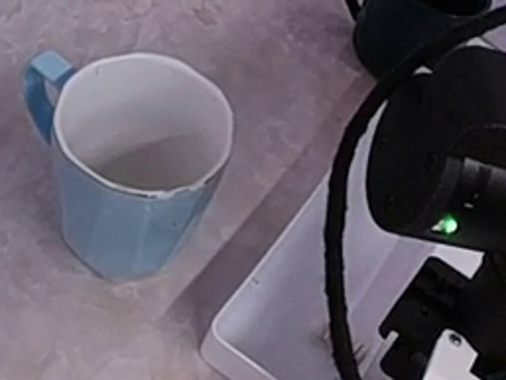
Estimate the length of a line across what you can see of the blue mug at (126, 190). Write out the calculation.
Actual size ≈ 12.0 cm
Edge pixels: (125, 278), (129, 54)
Size in the image = sqrt((129 - 125)^2 + (278 - 54)^2) = 224 px
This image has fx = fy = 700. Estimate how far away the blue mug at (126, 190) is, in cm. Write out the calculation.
Distance from the camera = focal length * actual size / size in the image = 700 * 12.0 / 224 = 37.5 cm
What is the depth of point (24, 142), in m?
0.433
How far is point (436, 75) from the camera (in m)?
0.215
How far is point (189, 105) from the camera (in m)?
0.347
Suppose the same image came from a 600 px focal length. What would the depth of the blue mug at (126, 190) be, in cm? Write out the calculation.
Distance from the camera = focal length * actual size / size in the image = 600 * 12.0 / 224 = 32.1 cm
